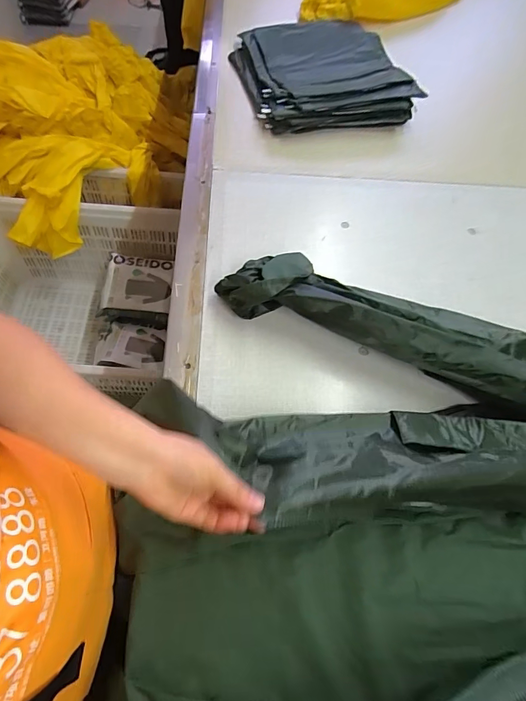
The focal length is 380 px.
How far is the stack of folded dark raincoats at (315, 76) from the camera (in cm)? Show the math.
Endpoints: (244, 92), (415, 80)
Real span ≈ 36.8 cm
Apparent span = √((415 - 244)² + (92 - 80)²) = 171 px
Distance from the camera = focal length · real span / apparent span = 380 · 36.8 / 171 = 81.8 cm
